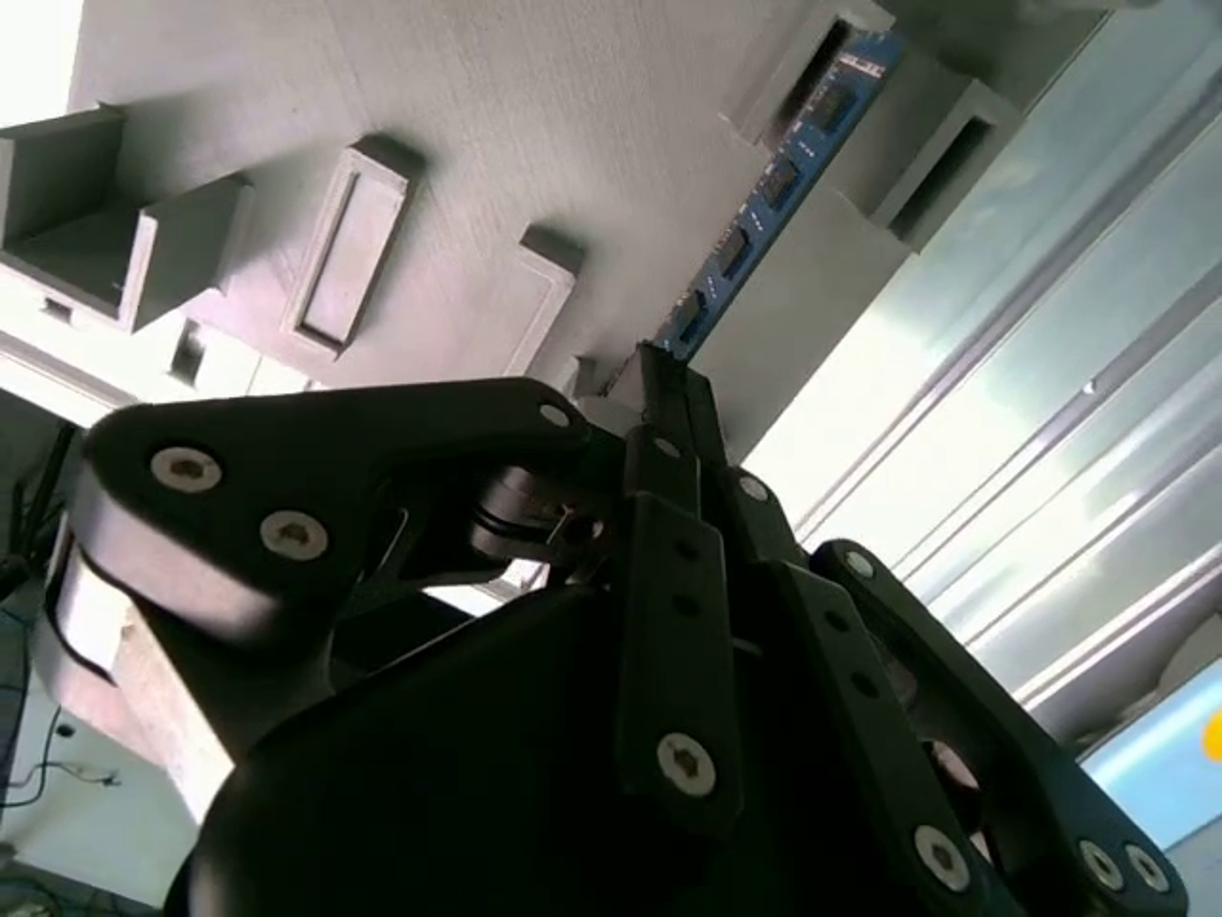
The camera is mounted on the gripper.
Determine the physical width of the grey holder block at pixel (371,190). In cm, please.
1.8 centimeters
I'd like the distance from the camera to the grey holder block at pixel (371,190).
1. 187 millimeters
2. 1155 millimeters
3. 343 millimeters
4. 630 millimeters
1
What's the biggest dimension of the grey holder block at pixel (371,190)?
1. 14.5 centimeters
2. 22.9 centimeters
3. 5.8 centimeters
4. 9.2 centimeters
3
